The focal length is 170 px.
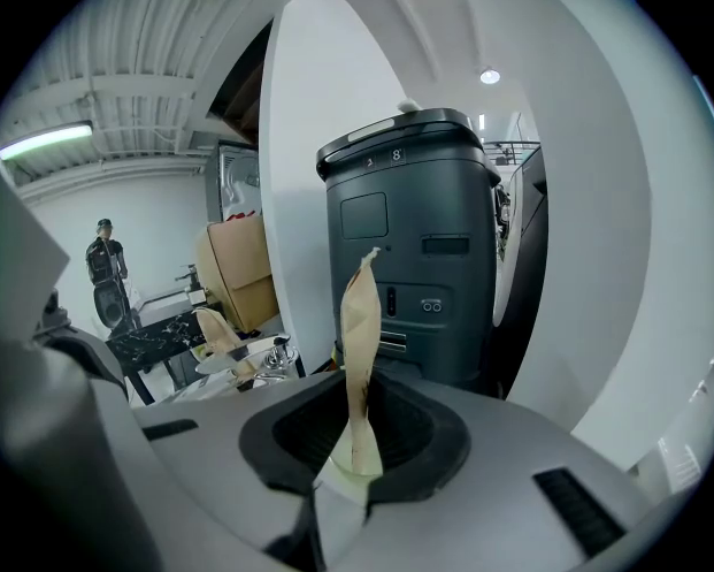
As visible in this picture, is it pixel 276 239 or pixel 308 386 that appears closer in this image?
pixel 308 386

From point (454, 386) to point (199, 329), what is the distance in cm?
95.8

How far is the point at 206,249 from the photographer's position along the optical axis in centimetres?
56.7

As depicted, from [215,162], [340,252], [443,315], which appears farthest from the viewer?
[215,162]

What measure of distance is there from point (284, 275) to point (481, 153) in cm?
75.1

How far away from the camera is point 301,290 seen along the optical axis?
72.7 centimetres

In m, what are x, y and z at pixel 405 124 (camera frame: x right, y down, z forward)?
(0.108, -0.358, 0.295)

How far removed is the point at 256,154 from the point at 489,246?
1.796 meters

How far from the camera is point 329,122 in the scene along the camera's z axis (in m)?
0.706

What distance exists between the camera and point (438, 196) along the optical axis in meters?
0.367

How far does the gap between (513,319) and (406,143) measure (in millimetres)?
769

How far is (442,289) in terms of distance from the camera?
421 millimetres

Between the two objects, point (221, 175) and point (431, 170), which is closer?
point (431, 170)

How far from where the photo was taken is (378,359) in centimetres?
59.2

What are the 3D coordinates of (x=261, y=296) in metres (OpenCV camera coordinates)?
(-0.418, 0.047, 0.704)

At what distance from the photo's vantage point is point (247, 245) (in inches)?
24.09

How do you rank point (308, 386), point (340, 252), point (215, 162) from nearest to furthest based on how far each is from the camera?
point (308, 386), point (340, 252), point (215, 162)

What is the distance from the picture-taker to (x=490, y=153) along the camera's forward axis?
128.15 inches

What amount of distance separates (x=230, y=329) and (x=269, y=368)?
117 millimetres

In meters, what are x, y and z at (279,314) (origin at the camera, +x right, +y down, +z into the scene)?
(-0.384, 0.145, 0.819)

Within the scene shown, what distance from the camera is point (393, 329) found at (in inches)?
20.37

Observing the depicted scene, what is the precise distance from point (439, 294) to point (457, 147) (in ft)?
1.220

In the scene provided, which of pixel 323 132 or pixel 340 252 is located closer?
pixel 340 252
